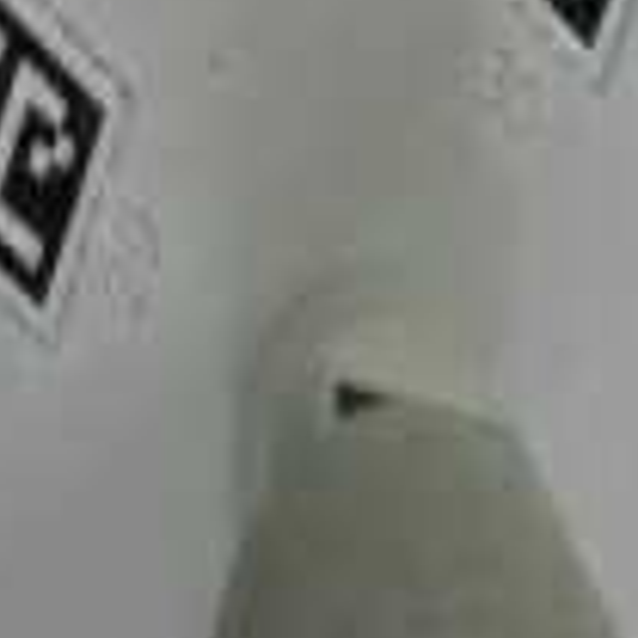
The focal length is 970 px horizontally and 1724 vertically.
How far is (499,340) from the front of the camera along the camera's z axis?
156 mm

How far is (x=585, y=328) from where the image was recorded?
15.7 cm

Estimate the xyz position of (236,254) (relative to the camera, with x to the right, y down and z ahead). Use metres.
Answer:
(-0.013, -0.006, 0.152)

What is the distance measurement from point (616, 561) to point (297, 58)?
2.81 inches

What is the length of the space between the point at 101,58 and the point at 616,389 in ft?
0.286

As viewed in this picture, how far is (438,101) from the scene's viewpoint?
0.496 ft

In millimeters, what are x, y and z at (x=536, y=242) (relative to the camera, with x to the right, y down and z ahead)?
(35, -7, 155)

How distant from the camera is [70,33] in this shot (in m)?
0.146

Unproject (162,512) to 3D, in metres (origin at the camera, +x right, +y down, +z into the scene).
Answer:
(-0.025, 0.017, 0.155)

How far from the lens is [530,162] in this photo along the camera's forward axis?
153 millimetres

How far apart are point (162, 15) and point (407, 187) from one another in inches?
1.58

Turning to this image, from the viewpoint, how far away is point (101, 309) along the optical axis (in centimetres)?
15.1

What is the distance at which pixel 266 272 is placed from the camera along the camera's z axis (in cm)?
15.2

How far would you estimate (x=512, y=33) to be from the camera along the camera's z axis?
0.494 feet

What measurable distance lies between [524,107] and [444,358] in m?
0.026

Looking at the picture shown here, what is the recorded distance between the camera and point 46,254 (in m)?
0.150

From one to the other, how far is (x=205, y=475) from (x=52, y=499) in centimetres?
2.4

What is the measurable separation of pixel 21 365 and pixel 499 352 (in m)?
0.075
